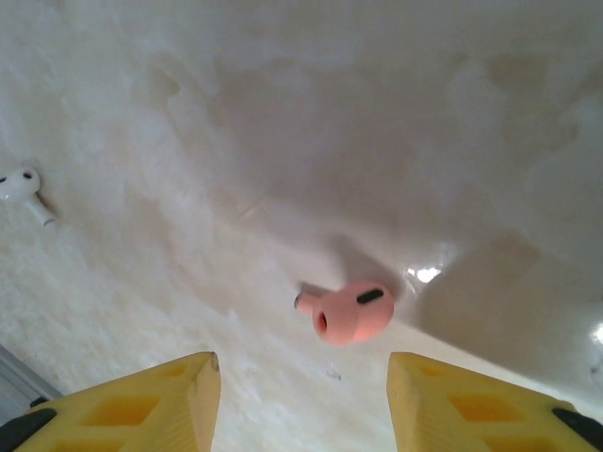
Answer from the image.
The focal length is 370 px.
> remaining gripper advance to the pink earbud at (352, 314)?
8 mm.
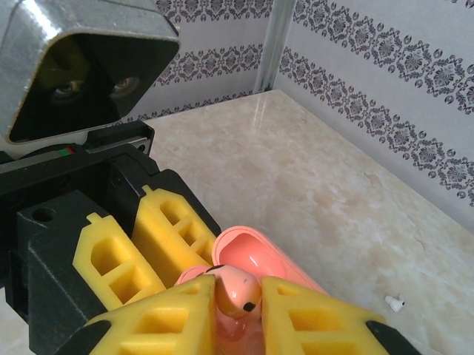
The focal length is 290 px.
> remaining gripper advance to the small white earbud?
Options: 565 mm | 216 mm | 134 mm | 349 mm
216 mm
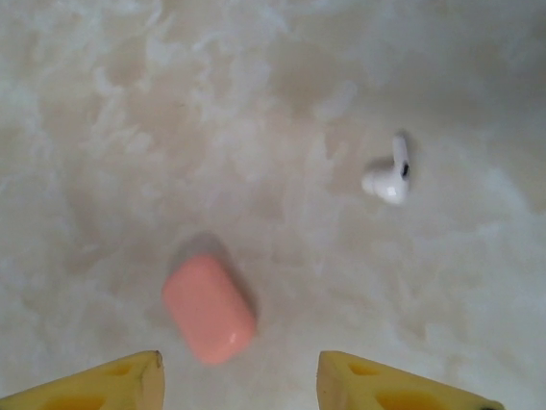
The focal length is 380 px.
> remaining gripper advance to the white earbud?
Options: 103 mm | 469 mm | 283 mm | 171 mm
103 mm
